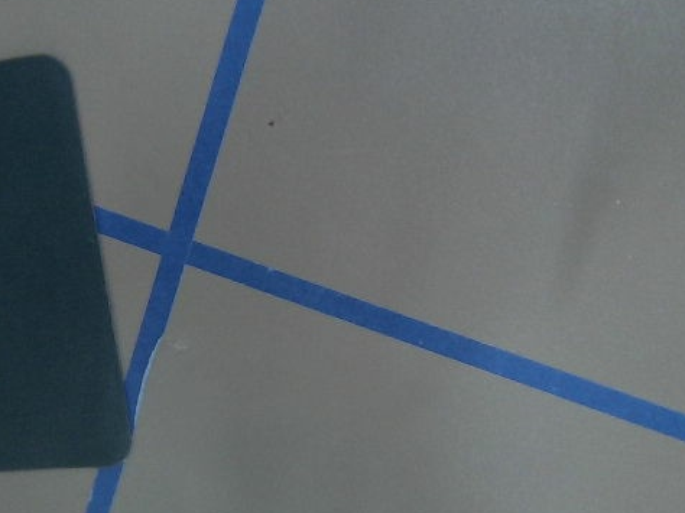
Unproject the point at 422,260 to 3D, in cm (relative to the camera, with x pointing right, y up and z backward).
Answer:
(3.0, -0.2, -25.1)

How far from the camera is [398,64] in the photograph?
242 mm

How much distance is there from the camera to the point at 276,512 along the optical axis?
27.2 cm

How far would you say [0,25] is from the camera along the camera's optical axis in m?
0.258

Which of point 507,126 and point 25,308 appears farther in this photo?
point 25,308

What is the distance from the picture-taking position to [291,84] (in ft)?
0.813

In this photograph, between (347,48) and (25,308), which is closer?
(347,48)

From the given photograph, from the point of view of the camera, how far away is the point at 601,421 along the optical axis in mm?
251

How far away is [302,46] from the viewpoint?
0.246m

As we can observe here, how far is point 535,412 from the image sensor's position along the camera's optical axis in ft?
0.831

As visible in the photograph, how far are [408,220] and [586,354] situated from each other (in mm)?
84

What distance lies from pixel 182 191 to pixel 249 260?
0.121 feet

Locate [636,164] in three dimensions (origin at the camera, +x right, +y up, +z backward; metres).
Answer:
(0.105, 0.033, -0.237)

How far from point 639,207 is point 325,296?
0.120m

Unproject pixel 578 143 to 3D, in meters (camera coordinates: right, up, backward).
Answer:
(0.085, 0.040, -0.238)

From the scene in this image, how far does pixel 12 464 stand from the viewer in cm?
28.2

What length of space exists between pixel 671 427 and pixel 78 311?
0.768 ft

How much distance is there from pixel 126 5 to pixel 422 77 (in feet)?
0.373

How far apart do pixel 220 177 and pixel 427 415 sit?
122mm

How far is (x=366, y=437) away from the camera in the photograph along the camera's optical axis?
26.3 cm
